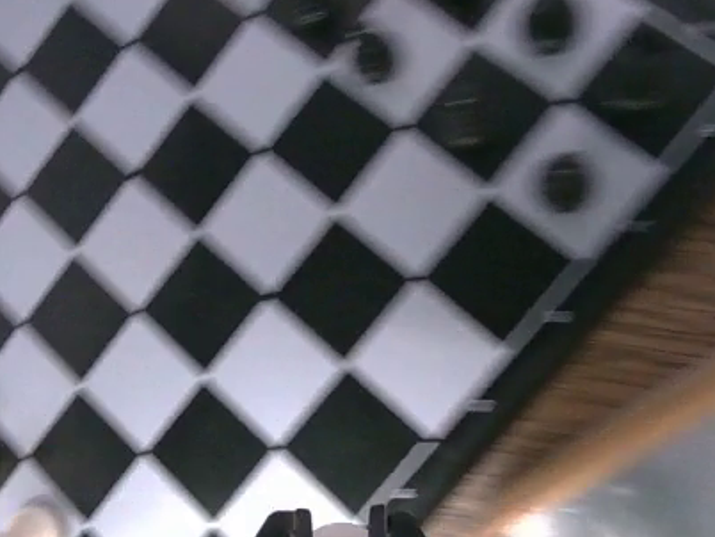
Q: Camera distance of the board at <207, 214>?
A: 21.8 centimetres.
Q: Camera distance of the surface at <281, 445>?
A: 20.3 centimetres.
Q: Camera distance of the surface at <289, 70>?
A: 21.7 centimetres.
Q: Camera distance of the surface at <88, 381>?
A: 22.0 centimetres.
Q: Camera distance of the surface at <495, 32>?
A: 20.3 centimetres.
